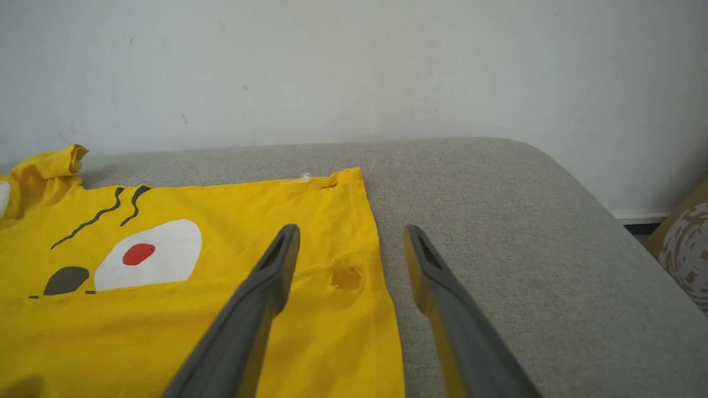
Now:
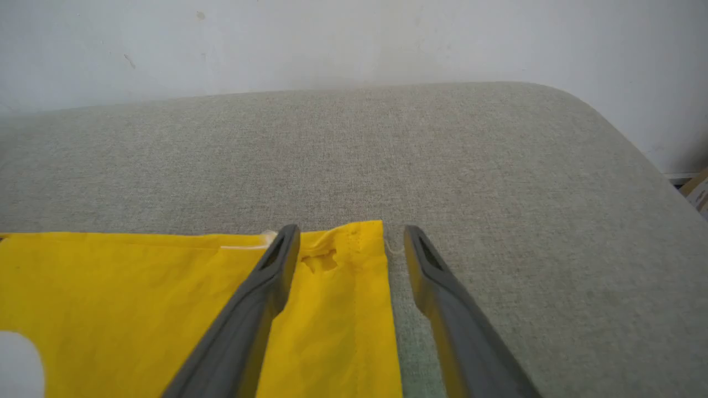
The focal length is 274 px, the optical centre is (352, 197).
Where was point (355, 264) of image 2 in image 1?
[357, 256]
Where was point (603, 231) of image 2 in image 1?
[537, 242]
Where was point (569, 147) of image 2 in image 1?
[520, 185]
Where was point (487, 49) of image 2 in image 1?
[466, 112]
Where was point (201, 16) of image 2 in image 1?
[245, 88]
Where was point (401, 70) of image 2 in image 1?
[398, 128]
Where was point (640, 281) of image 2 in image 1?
[560, 275]
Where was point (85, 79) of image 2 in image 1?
[146, 130]
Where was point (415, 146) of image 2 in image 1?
[403, 184]
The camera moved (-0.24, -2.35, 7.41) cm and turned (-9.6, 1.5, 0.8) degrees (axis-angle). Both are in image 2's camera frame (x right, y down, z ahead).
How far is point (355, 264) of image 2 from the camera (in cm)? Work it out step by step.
Same point in image 1: (357, 256)
Lens distortion: small
Corrected for the turn = (357, 256) rotated by (9.6, -1.5, -0.8) degrees = (350, 209)
Disparity in y = 209 - 264 = -55 px
Pixels from centre = 209 - 197 = 12 px
Depth = (focal length * move down - pixels from centre * move ahead) / disparity = (274 * (-2.35) - 12 * 7.41) / (-55) = (-643.9 - 88.92) / (-55) = -732.82 / (-55) = 13.3 cm
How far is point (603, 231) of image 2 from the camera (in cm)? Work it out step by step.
Same point in image 1: (537, 242)
Lens distortion: too large to triangulate
Depth ≈ 16.0 cm
